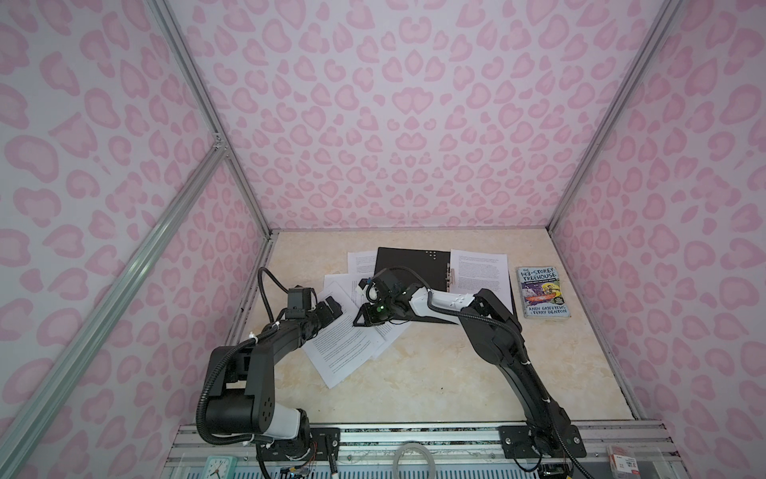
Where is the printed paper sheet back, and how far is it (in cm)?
(358, 263), 112.9 cm
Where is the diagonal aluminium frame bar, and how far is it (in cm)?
(175, 210), 73.2 cm
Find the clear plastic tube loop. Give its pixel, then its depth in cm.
(426, 451), 73.7 cm
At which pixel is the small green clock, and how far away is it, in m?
(216, 466), 0.702 m
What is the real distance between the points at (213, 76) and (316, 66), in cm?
28.8
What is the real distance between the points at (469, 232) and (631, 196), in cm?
52.8
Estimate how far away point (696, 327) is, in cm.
69.4
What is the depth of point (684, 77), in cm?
70.0
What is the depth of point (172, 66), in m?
0.756
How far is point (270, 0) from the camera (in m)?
0.717
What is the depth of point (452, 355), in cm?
89.9
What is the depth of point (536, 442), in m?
0.667
